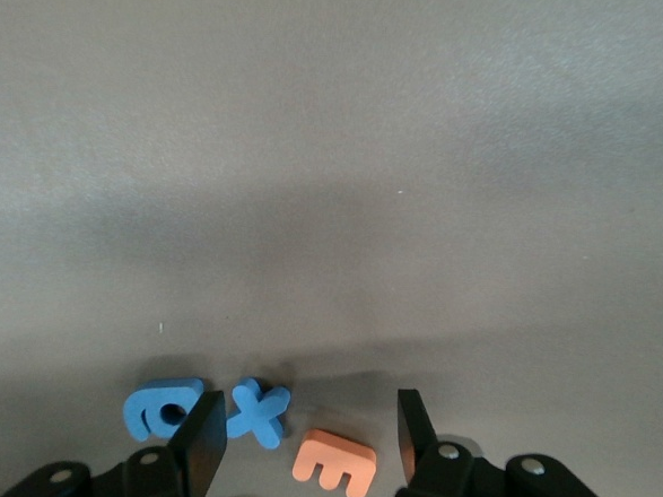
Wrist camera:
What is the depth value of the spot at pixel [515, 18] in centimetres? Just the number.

14.4

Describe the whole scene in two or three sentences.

Two blue letter-like pieces, one shaped like an a and one like an x, lie with an orange piece with three prongs on a plain grey surface. They are near the bottom of the photo, around and between two black gripper jaws. The rest of the surface is mostly empty, with soft shadows and a few tiny pale specks.

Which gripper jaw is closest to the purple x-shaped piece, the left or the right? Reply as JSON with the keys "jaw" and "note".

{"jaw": "left", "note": "The x-shaped piece is blue, not purple."}

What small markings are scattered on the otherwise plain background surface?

A few tiny pale specks

